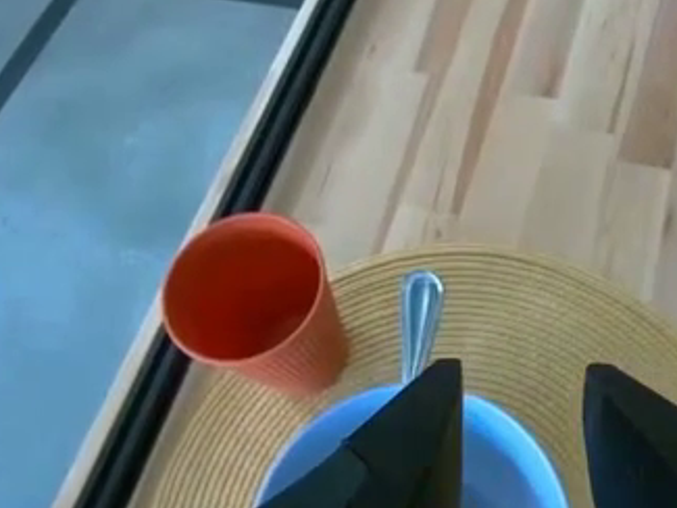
Tell me how far it is between the red cup at column 246, row 300 and the metal spoon at column 423, row 317.
About 12.1 centimeters apart.
In this picture, how far from the camera is the red cup at column 246, row 300?
It's 40.9 centimeters away.
Find how much deeper the spot at pixel column 463, row 132 is than the metal spoon at column 423, row 317 in this image.
About 16.3 centimeters further away.
Report the depth value at the purple bowl at column 519, row 504.
About 33.7 centimeters from the camera.
